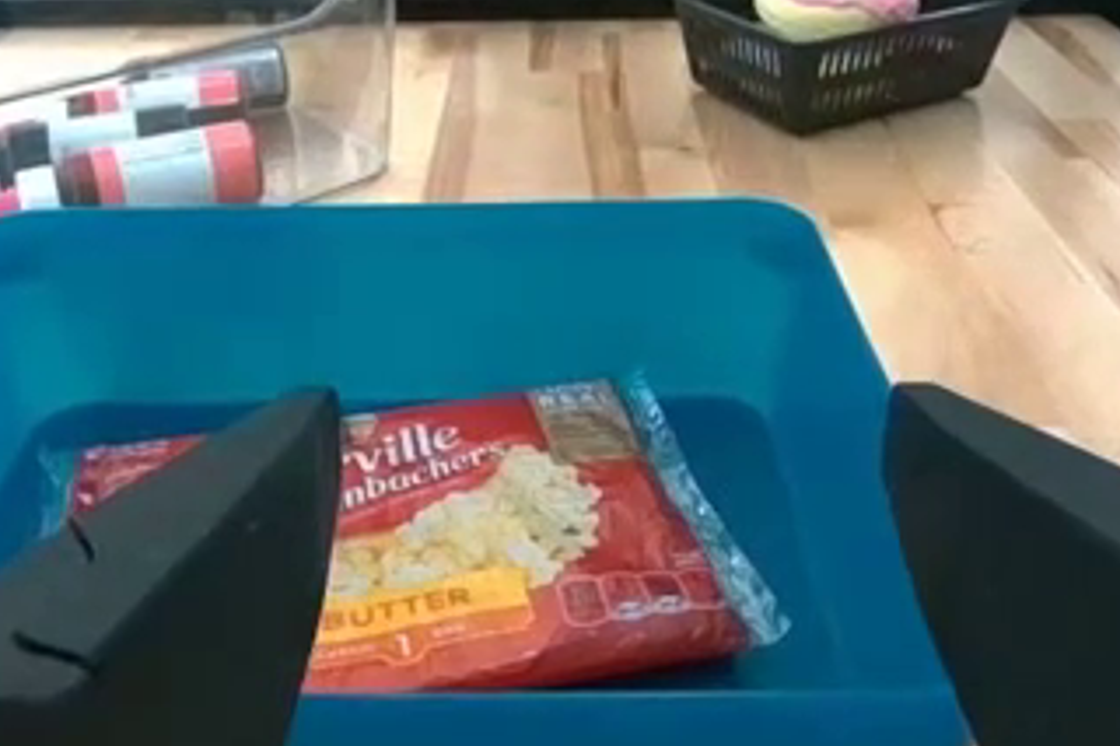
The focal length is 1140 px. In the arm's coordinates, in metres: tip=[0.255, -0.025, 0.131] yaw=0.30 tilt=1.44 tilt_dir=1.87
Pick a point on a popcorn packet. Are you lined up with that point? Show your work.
Popcorn packet: pixel (425, 534)
Where the gripper would land, going straight down: below the picture
Gap right in the picture ≈ -0.038 m
Gap up in the picture ≈ 0.132 m
Picture right, in the arm's axes = (cos(yaw), sin(yaw)) = (cos(0.30), sin(0.30)) = (0.955, 0.296)
Picture up, in the arm's axes = (-sin(yaw), cos(yaw)) = (-0.296, 0.955)
Move = gap right × picture right + gap up × picture up = -0.038 × (0.955, 0.296) + 0.132 × (-0.296, 0.955) = (-0.075, 0.115) m
Goal = tip + move = (0.255, -0.025) + (-0.075, 0.115) = (0.180, 0.090) m
Distance to move = √((-0.075)² + 0.115²) = 0.137 m
Lined up (within 0.02 m)? 0.137 ≥ 0.02, so no
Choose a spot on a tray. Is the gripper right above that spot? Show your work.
Tray: pixel (435, 271)
Where the gripper would land, going straight down: below the picture
Gap right in the picture ≈ -0.039 m
Gap up in the picture ≈ 0.216 m
Picture right, in the arm's axes = (cos(yaw), sin(yaw)) = (cos(0.30), sin(0.30)) = (0.955, 0.296)
Picture up, in the arm's axes = (-sin(yaw), cos(yaw)) = (-0.296, 0.955)
Move = gap right × picture right + gap up × picture up = -0.039 × (0.955, 0.296) + 0.216 × (-0.296, 0.955) = (-0.101, 0.195) m
Goal = tip + move = (0.255, -0.025) + (-0.101, 0.195) = (0.154, 0.170) m
Distance to move = √((-0.101)² + 0.195²) = 0.220 m
Lined up (within 0.02 m)? 0.220 ≥ 0.02, so no
